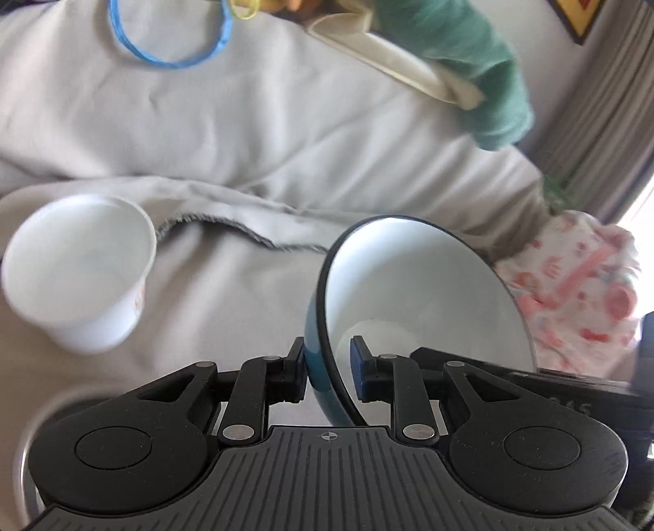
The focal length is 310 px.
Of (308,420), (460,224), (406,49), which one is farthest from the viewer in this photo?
(460,224)

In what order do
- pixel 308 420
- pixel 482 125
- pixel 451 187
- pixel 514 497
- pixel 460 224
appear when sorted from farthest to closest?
pixel 460 224 > pixel 451 187 > pixel 482 125 > pixel 308 420 > pixel 514 497

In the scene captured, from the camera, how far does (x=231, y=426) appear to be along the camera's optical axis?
0.06 meters

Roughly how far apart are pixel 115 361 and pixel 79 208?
14.6cm

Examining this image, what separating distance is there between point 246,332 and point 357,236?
0.584 ft

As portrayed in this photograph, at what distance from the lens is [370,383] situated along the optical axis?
100 mm

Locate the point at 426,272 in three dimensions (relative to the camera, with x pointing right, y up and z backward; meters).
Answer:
(0.065, -0.002, -0.192)

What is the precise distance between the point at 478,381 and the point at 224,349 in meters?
0.24

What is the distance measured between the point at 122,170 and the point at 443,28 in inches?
17.95

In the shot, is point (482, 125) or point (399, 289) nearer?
point (399, 289)

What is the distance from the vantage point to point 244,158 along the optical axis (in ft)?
1.25

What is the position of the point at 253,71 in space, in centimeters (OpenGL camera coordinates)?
(-8.8, 23.8, -30.4)

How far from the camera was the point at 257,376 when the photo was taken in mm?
86

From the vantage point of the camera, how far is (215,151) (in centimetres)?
36.0

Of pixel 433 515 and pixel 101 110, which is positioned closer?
pixel 433 515

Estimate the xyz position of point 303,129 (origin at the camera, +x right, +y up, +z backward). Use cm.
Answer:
(-3.1, 19.0, -38.3)

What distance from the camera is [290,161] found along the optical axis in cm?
40.7

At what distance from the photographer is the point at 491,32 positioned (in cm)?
28.2

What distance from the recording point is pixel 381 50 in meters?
0.32

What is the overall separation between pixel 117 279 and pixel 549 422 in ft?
1.12

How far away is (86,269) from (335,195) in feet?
1.24

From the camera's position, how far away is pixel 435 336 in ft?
0.64
